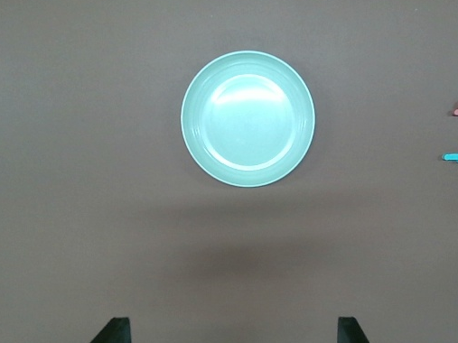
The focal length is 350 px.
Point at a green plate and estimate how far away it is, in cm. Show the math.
Location: (247, 116)
Edges: (247, 51), (247, 186)
Size in the image = 186 − 51 = 135 px
True size ≈ 19.7 cm
Distance from the camera = focal length × true size / size in the image = 350 × 19.7 / 135 = 51.1 cm
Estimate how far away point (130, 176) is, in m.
0.55
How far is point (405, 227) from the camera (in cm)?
57.4
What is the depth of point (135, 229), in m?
0.57
